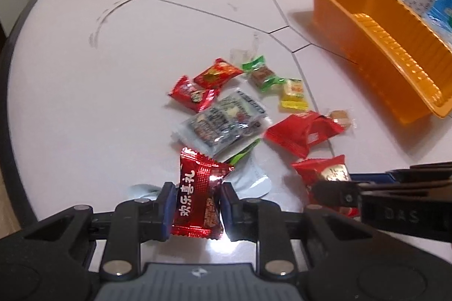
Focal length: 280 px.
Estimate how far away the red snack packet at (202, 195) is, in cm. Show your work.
Physical size ≈ 4.7 cm
Edge pixels: (197, 237), (207, 156)
Size in the image = sqrt((207 - 197)^2 + (237 - 156)^2) = 82 px
Depth = focal length * physical size / size in the image = 280 * 4.7 / 82 = 16.0 cm
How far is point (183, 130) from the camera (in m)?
0.24
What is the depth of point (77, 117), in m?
0.26
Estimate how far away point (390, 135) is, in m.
0.28
